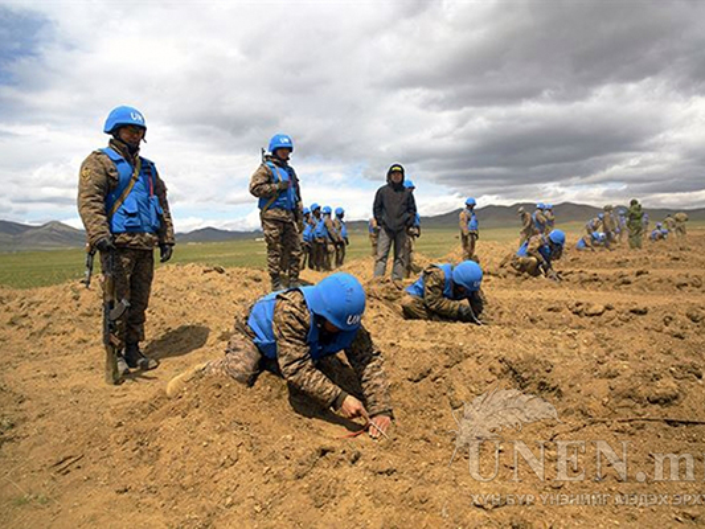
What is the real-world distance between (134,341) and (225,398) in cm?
225

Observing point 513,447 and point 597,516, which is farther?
point 513,447

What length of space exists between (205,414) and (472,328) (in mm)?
3963

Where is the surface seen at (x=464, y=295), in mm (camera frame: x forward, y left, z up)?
(7126, -1676, -463)

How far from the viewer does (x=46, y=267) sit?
26828 mm

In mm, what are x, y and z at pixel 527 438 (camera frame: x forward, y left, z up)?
(3516, -1290, -1284)

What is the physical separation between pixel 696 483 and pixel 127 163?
5570 millimetres

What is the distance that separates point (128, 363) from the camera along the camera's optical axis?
5428 millimetres

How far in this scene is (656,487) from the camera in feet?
9.35

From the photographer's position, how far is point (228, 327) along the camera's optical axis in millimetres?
7112

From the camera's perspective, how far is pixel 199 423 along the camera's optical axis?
349cm

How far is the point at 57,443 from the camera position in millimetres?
3735

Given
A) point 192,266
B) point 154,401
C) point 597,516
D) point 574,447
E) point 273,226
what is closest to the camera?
point 597,516

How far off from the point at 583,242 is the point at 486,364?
20.1 metres

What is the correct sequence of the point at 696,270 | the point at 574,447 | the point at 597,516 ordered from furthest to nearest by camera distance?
the point at 696,270
the point at 574,447
the point at 597,516

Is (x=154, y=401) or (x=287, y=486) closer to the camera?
(x=287, y=486)

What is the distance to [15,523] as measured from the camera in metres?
2.85

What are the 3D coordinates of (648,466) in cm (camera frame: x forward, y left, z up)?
(304, -191, -130)

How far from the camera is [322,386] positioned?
3.52 meters

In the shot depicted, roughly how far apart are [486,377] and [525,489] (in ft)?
5.27

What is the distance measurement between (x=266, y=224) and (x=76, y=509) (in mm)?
4716

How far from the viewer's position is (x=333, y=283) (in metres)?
3.46

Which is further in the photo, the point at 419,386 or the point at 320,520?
the point at 419,386
